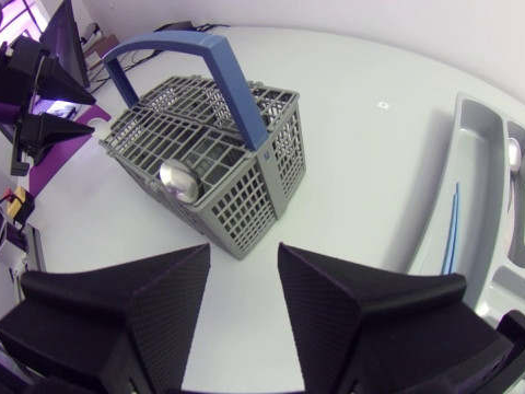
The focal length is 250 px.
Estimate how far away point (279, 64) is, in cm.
51.4
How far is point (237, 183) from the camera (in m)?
0.203
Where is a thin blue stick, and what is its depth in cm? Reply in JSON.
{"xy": [453, 223], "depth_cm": 20.8}
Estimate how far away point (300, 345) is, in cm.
9.7
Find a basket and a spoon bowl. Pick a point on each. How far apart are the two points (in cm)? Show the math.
Basket: at (208, 153), depth ≈ 20.6 cm
Spoon bowl: at (176, 180), depth ≈ 16.9 cm
Gap in the image plane ≈ 2.8 cm
Depth gap = 20.6 − 16.9 = 3.7 cm
Straight-line distance = √(gap in the image plane² + depth gap²) = √(2.8² + 3.7²) = 4.6 cm
